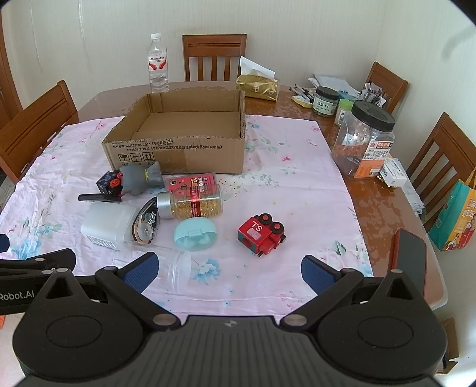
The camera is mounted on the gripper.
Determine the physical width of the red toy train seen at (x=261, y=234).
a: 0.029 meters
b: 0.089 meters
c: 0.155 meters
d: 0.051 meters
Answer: d
